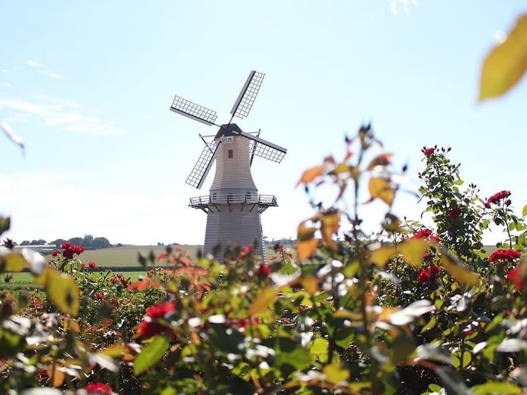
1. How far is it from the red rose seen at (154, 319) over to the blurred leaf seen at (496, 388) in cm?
Around 37.2 centimetres
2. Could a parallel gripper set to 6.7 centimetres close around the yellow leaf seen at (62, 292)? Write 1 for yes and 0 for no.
1
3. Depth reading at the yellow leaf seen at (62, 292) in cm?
Around 73.8 centimetres
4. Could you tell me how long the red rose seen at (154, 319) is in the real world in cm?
Around 4.9 centimetres
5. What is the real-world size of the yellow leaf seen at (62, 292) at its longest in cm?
Around 5.1 centimetres
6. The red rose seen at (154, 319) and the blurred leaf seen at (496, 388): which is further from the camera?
The red rose
